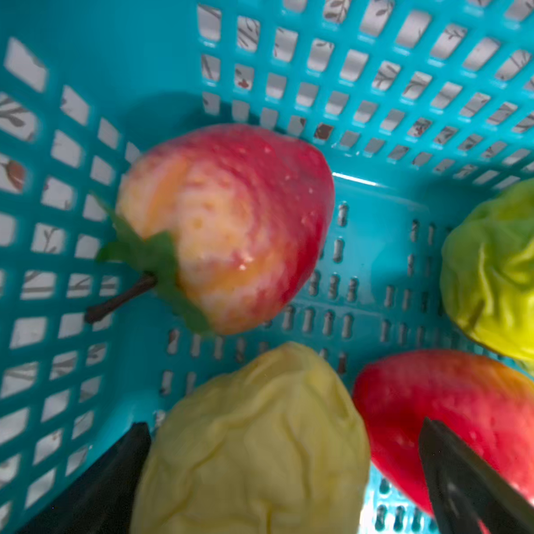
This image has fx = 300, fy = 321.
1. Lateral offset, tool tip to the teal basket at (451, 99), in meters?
Best guess: 0.05 meters right.
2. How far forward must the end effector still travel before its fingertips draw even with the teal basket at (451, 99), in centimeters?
5 centimeters or so.
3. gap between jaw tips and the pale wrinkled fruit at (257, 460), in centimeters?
The fingertips are 3 centimeters from the pale wrinkled fruit at (257, 460).
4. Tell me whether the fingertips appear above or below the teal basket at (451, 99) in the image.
In the image, the fingertips are below the teal basket at (451, 99).
